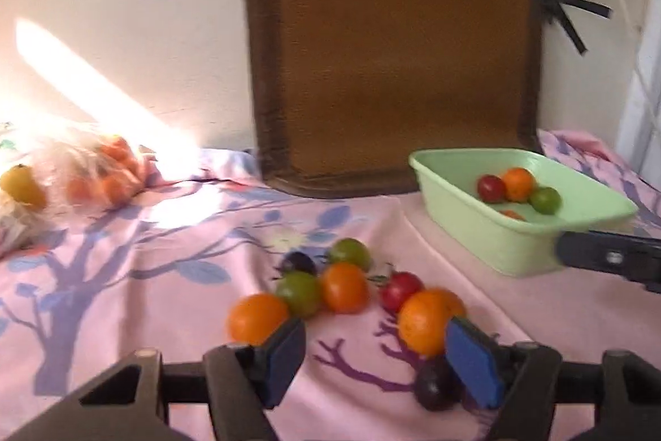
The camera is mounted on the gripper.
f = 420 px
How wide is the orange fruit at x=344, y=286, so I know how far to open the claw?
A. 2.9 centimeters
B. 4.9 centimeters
A.
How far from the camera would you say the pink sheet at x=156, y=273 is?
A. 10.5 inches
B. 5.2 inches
A.
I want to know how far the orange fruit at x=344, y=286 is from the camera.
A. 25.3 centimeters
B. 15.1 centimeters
A.
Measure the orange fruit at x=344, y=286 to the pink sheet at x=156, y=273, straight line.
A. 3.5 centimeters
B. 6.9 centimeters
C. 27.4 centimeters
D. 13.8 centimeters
D.
